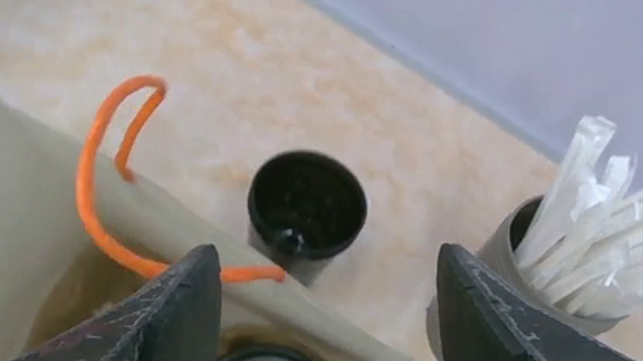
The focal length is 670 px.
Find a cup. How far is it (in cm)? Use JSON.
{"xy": [307, 194], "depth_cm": 53.9}
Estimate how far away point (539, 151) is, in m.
0.76
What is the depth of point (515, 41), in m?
0.72
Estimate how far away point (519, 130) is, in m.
0.77
